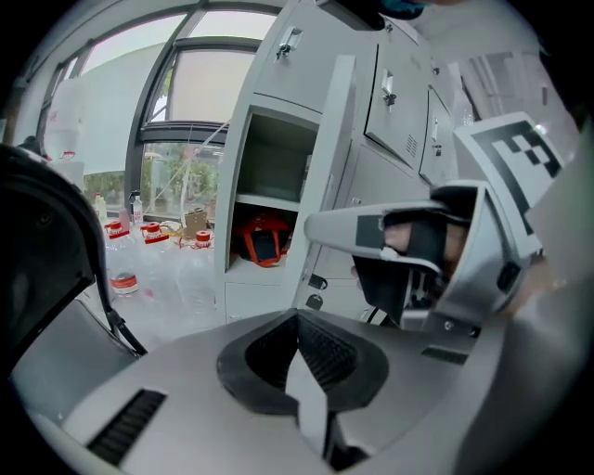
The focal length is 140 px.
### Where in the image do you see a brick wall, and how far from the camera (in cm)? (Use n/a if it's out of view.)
n/a

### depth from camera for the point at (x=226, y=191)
28.7 cm

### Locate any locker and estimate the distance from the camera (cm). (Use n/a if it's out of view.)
(x=269, y=158), 57.6 cm

